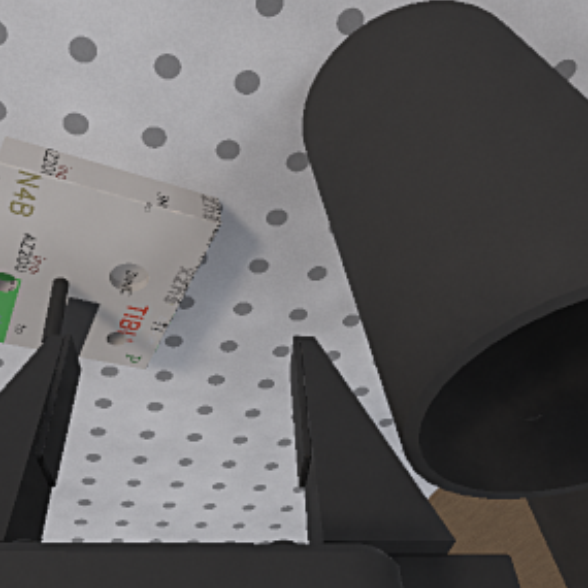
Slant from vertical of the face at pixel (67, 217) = 90°
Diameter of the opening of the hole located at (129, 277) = 0.5 inches
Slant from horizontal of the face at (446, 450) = 90°
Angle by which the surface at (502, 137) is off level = 90°
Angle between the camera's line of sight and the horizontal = 43°
